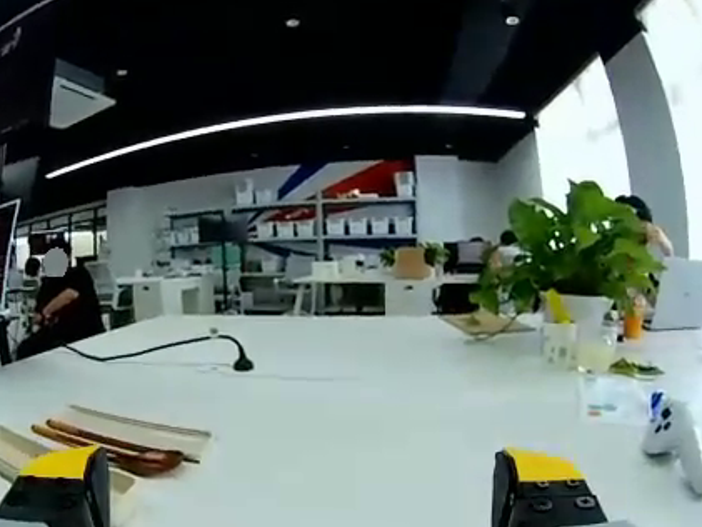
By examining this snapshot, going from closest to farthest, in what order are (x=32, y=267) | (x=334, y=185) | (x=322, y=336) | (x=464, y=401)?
1. (x=464, y=401)
2. (x=322, y=336)
3. (x=32, y=267)
4. (x=334, y=185)

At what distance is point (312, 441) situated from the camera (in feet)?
1.150

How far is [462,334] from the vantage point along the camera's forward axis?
2.889ft

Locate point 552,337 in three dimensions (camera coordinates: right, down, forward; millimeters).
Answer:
(391, 130, 585)

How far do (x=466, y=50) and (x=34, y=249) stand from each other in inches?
219.70

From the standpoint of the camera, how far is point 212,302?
4105 mm

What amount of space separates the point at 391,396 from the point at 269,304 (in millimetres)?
4534

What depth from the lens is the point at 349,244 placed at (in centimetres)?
517.6

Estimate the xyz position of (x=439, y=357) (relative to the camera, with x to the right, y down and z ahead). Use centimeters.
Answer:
(18.3, 18.6, 68.1)

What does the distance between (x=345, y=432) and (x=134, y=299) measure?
3513mm

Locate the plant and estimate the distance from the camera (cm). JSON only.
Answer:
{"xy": [582, 247], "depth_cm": 56.4}

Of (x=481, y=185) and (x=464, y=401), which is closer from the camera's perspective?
(x=464, y=401)

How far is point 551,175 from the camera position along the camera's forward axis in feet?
11.293

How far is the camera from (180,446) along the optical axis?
12.22 inches

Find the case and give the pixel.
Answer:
[7, 451]

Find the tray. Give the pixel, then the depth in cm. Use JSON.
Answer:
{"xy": [144, 431], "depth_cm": 33.0}

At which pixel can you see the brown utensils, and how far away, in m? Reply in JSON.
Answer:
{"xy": [152, 462], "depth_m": 0.255}

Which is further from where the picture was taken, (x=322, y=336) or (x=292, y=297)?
(x=292, y=297)

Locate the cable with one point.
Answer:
[165, 344]

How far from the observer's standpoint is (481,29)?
90.11 inches

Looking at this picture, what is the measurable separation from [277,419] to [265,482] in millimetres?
138

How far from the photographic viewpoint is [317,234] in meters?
5.177
